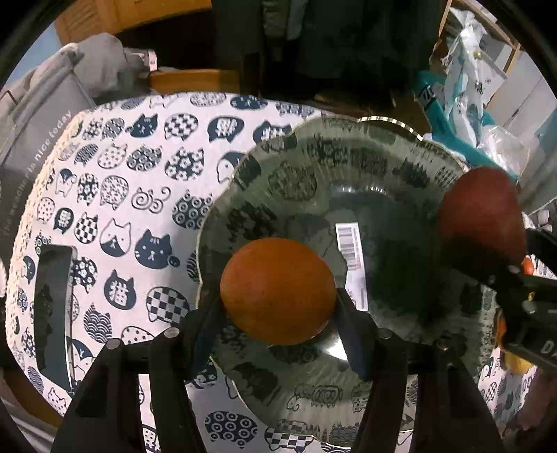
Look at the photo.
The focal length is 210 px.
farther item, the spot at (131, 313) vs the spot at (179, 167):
the spot at (179, 167)
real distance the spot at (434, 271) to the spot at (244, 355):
0.183 m
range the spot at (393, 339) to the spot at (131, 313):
0.191 m
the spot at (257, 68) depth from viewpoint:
0.504 m
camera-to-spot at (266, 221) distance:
0.180 m
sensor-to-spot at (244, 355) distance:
0.144 m
